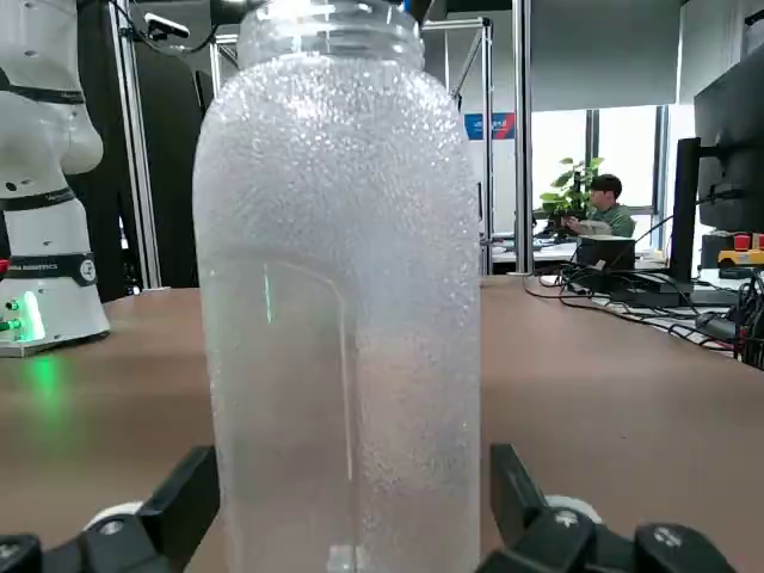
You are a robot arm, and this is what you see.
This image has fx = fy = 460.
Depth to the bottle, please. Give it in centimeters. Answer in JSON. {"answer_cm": 11.8}
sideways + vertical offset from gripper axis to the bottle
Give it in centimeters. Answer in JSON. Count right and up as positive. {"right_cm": -0.2, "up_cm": 5.6}
